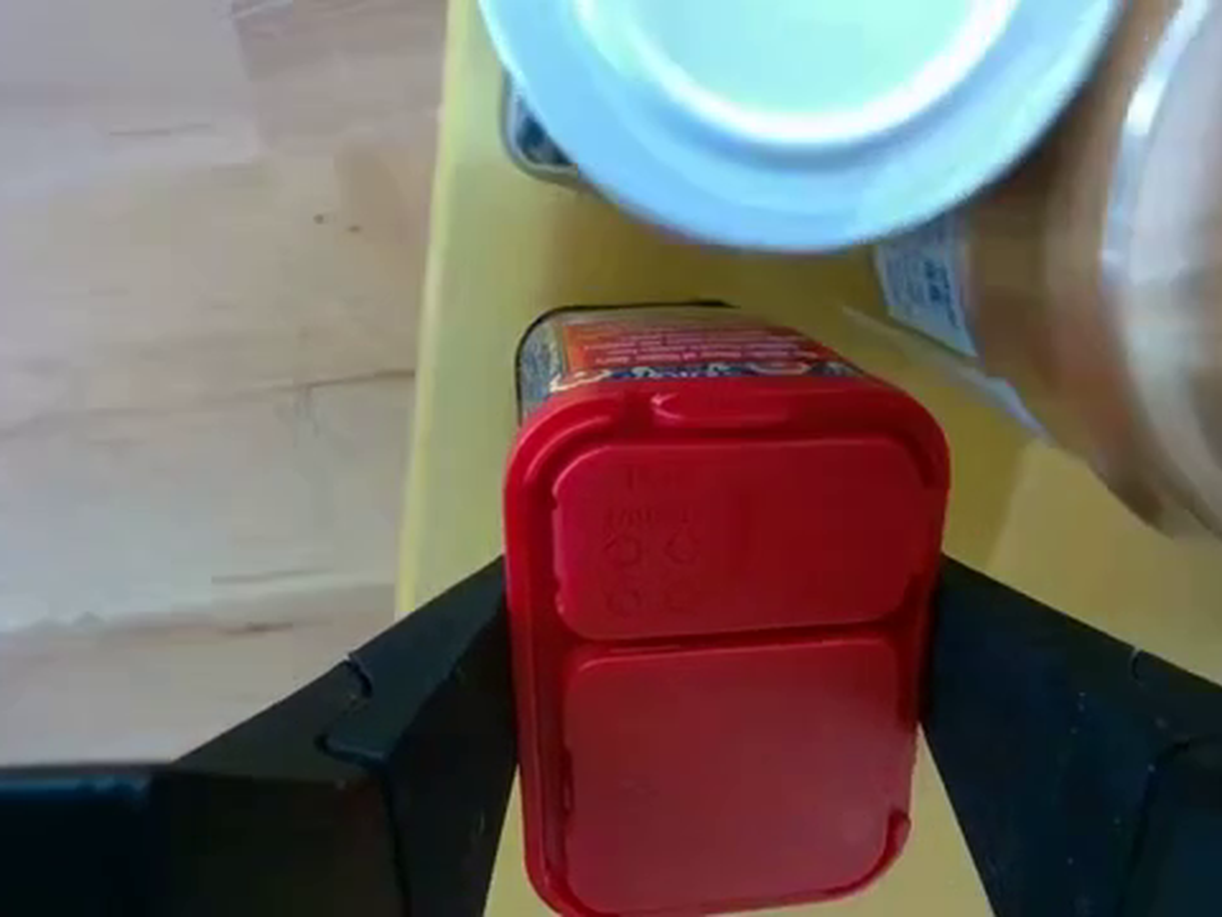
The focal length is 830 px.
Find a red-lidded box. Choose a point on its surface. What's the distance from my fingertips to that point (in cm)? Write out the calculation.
Where the fingertips would meet: pixel (734, 592), depth ≈ 10.9 cm
Red-lidded box: pixel (729, 469), depth ≈ 8.1 cm
Forward = object depth - fingertip depth = 8.1 - 10.9 = -2.8 cm
Right of the fingertips ≈ -0.3 cm
Down from the fingertips ≈ -1.7 cm
Total distance = sqrt(forward^2 + right^2 + down^2) = sqrt((-2.8)^2 + (-0.3)^2 + (-1.7)^2) = 3.3 cm
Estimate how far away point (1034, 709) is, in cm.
7.4
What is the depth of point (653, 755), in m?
0.090
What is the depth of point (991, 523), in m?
0.182
